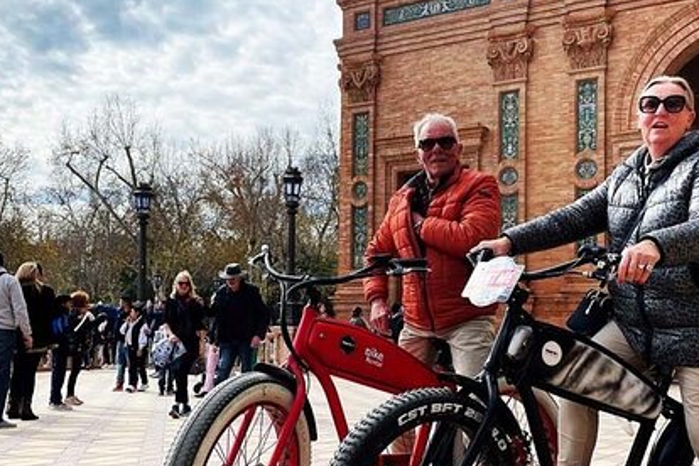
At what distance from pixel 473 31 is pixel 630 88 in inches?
151

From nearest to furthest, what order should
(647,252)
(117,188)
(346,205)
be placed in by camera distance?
1. (647,252)
2. (346,205)
3. (117,188)

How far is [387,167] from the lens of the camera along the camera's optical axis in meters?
20.3

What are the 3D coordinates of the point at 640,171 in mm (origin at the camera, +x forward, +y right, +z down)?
(3196, 1074, -226)

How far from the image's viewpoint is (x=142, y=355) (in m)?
14.5

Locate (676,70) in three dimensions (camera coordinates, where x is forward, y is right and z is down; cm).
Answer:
(1723, 645, -321)

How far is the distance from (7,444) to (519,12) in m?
14.5

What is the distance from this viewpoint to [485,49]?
1901 centimetres

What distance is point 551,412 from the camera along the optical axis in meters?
3.59

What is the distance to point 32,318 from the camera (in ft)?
32.0

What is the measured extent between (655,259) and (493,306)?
2.33ft

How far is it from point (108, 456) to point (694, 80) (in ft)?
63.5

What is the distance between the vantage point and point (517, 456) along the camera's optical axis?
3098 millimetres

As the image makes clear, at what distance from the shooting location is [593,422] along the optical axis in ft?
10.4

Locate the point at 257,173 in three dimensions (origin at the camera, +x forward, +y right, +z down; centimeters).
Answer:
(3877, -410, -266)

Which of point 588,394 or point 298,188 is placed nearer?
point 588,394

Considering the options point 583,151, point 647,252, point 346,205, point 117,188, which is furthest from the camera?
point 117,188

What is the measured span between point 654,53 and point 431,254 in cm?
1480

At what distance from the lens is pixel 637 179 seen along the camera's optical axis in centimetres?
320

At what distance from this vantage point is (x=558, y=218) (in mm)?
3393

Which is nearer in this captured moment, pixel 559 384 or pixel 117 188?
pixel 559 384

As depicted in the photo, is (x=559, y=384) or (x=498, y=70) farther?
(x=498, y=70)

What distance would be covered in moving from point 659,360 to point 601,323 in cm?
31
